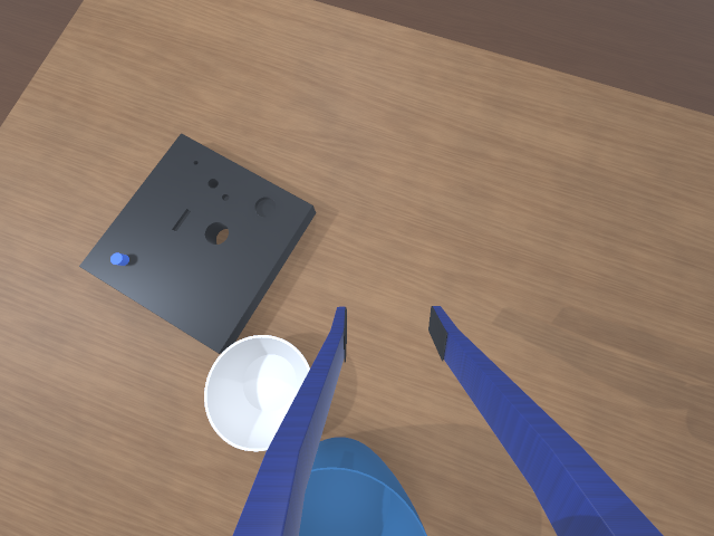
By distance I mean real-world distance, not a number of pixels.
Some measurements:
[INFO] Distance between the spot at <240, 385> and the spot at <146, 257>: 6.4 inches
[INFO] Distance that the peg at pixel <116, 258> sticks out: 0.3 inches
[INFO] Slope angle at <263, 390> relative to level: 0 degrees
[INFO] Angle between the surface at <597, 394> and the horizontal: 0 degrees
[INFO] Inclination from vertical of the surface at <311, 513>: 90 degrees
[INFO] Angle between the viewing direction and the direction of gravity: 10 degrees
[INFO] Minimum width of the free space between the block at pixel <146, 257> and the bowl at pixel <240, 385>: 0.3 inches
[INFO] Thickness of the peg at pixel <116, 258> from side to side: 0.5 inches
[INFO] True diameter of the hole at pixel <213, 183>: 0.4 inches
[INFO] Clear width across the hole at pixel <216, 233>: 1.0 inches
